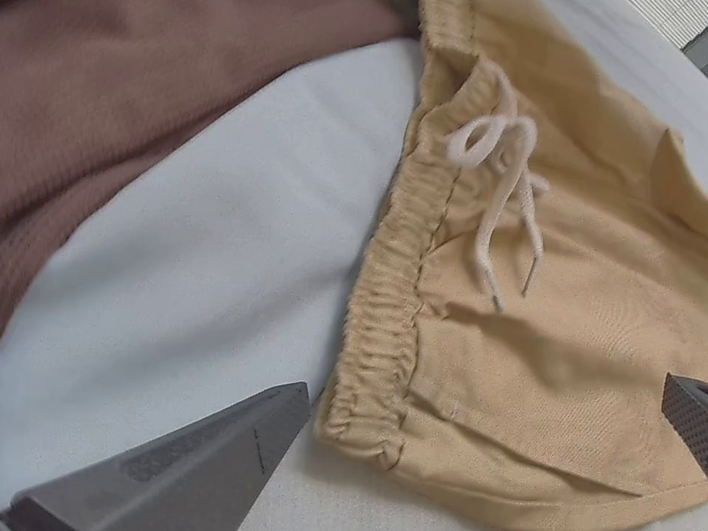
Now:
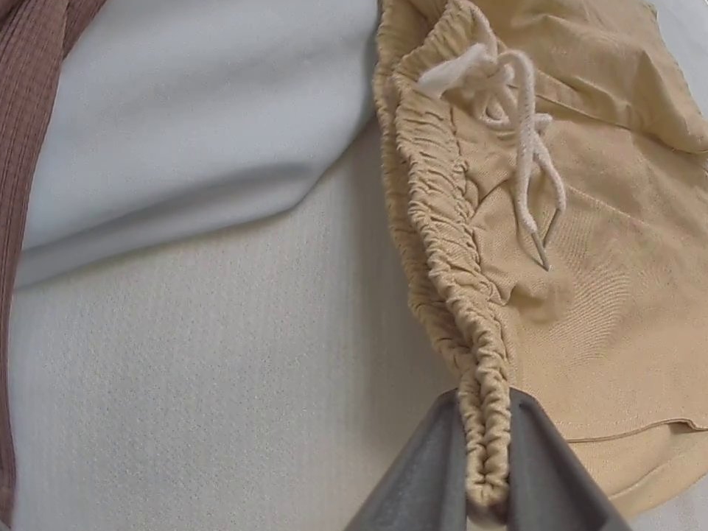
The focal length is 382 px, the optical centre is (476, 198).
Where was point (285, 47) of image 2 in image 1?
[240, 310]
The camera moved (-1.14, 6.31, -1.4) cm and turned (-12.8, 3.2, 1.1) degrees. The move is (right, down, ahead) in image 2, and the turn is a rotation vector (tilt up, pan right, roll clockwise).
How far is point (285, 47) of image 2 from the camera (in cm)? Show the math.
Same point in image 1: (240, 310)
Lens distortion: too large to triangulate
Estimated depth ≈ 11.5 cm
